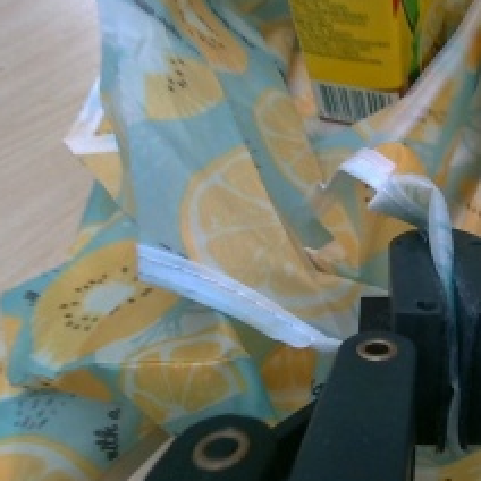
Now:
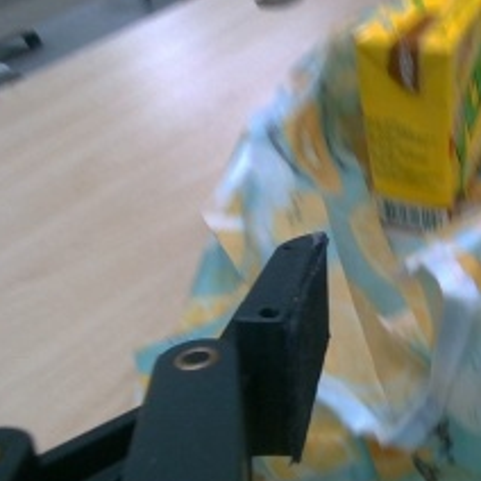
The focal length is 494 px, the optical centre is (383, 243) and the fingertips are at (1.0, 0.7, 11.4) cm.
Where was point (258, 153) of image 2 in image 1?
[109, 7]
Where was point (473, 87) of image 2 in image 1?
out of view
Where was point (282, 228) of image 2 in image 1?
[161, 104]
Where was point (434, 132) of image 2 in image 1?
out of view
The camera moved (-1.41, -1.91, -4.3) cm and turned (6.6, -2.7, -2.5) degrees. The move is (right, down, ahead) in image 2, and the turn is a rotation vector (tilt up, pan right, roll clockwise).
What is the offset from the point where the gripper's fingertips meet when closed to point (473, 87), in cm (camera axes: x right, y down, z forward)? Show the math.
Same point in image 1: out of view, so can't triangulate
Depth by eye ≈ 22.0 cm
Right of the camera = (x - centre x) · depth / focal length = (473 - 383) · 22.0 / 494 = 4.0 cm
Down from the camera = (y - centre y) · depth / focal length = (87 - 243) · 22.0 / 494 = -6.9 cm
Offset = (right, down, depth) - fingertips = (4.0, -6.9, 22.0) - (1.0, 0.7, 11.4) = (3.0, -7.6, 10.6) cm
Between the fingers? no
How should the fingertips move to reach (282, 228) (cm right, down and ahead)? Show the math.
Same point in image 1: (161, 104)
Lens distortion: small
Without the rotation = (161, 104) rotated by (-6.6, 2.7, 2.5) degrees = (198, 157)
Disparity in x = 198 - 282 = -84 px
Pixels from centre = 198 - 383 = -185 px
Depth = (focal length · move right - pixels from centre · move ahead) / disparity = (494 · (-1.41) - (-185) · (-4.3)) / (-84) = (-696.54 - 795.5) / (-84) = -1492.04 / (-84) = 17.8 cm
Right of the camera = (x - centre x) · depth / focal length = (282 - 383) · 17.8 / 494 = -3.6 cm
Down from the camera = (y - centre y) · depth / focal length = (228 - 243) · 17.8 / 494 = -0.5 cm
Offset = (right, down, depth) - fingertips = (-3.6, -0.5, 17.8) - (1.0, 0.7, 11.4) = (-4.6, -1.2, 6.4) cm
Between the fingers? no
